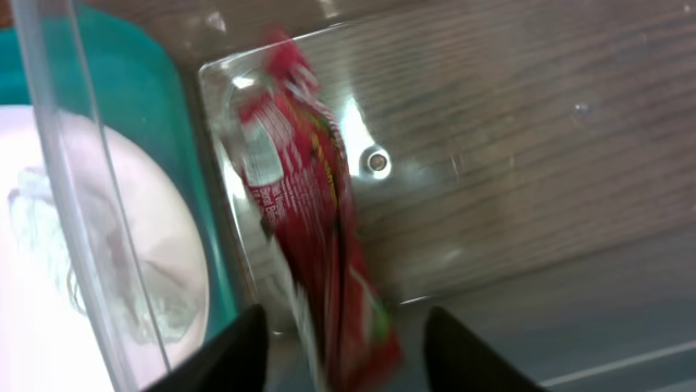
Query: Depth estimate for the point at (549, 101), please. (Unit: centimetres)
Result: 20.0
Query: Depth estimate for the point at (630, 298), please. (Unit: centimetres)
Result: 19.2
Query: Depth estimate for the point at (269, 124), please. (Unit: centimetres)
Result: 14.7
Query: Depth estimate for the point at (258, 237), please. (Unit: centimetres)
Result: 19.5
Query: Depth estimate for the point at (471, 174), please. (Unit: centimetres)
Result: 20.0
Query: Depth estimate for the point at (459, 138), please. (Unit: centimetres)
Result: 20.0
